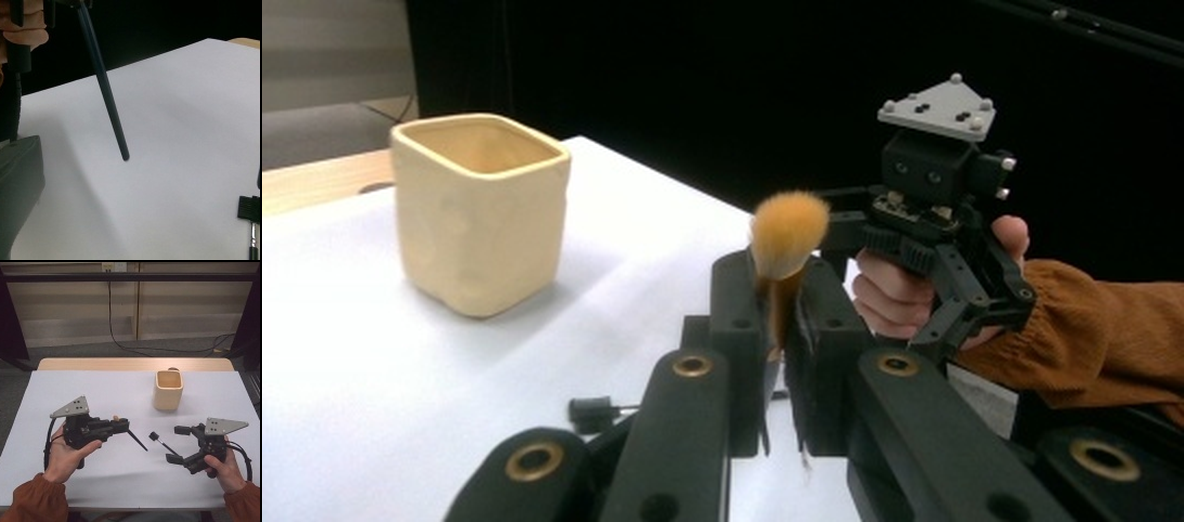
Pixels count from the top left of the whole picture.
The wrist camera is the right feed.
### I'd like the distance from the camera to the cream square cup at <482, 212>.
Close to 27.0 centimeters.

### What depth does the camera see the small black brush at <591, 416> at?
Maybe 28.0 centimeters.

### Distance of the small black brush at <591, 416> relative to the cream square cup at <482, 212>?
Estimated: 13.5 centimeters.

